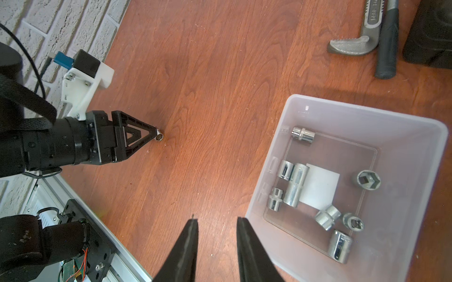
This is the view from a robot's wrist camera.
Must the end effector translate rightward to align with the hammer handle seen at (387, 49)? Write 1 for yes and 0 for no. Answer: 1
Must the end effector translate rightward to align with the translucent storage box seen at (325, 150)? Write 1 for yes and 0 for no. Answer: 1
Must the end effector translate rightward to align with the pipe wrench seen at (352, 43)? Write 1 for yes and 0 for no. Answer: 1
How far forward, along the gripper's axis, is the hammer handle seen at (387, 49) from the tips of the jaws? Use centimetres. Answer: approximately 15.1 cm
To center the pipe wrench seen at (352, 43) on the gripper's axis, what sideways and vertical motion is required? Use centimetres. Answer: right 17.1 cm / up 9.9 cm
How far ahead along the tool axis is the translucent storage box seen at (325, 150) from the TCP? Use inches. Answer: approximately 4.3 in
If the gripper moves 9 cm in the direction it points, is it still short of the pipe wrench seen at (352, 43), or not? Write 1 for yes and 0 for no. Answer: 1
